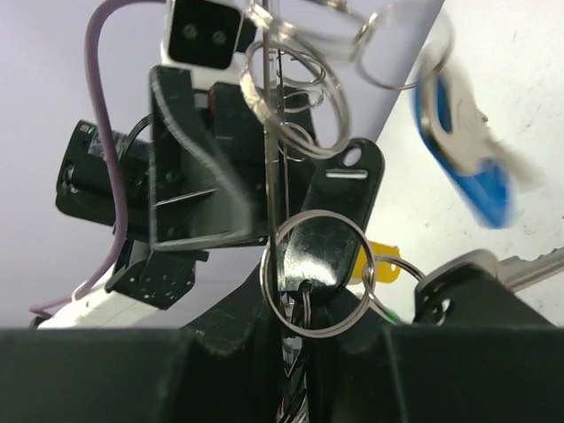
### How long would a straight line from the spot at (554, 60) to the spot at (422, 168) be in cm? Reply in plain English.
As the crow flies, the spot at (554, 60) to the spot at (422, 168) is 21.6 cm.

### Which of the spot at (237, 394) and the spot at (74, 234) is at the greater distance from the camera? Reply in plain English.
Of the pair the spot at (237, 394) and the spot at (74, 234), the one farther out is the spot at (74, 234).

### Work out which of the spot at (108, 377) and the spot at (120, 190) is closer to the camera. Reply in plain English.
In this photo, of the spot at (108, 377) and the spot at (120, 190), the one closer to the camera is the spot at (108, 377).

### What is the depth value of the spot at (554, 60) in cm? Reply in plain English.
The spot at (554, 60) appears at a camera distance of 41.2 cm.

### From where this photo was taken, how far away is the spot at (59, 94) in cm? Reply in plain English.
The spot at (59, 94) sits 58.1 cm from the camera.

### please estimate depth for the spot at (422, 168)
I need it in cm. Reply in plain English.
From where the picture was taken, the spot at (422, 168) is about 57.9 cm away.

